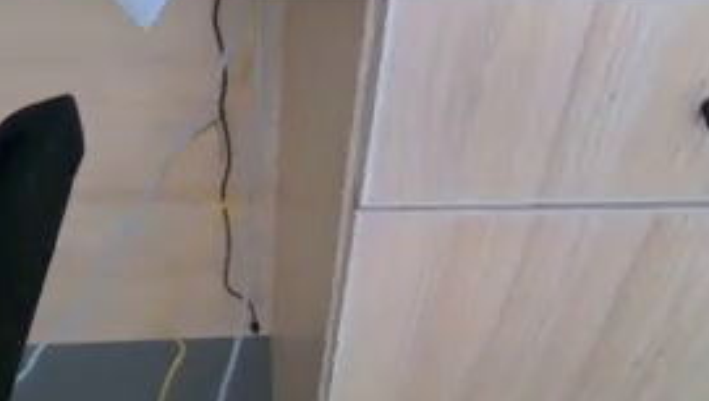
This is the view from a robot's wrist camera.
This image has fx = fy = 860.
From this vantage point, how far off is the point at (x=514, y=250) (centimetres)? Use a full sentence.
The camera sees the point at (x=514, y=250) at a depth of 47.6 cm.
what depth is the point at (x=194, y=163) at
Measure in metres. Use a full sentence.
The z-distance from the camera to the point at (x=194, y=163) is 1.009 m.
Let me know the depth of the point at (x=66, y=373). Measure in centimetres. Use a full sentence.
The distance between the lens and the point at (x=66, y=373) is 119.6 cm.
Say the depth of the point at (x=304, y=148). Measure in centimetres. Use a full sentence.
From the lens, the point at (x=304, y=148) is about 64.3 cm away.
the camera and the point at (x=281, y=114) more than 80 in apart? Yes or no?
no
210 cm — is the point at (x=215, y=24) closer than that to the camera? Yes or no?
yes
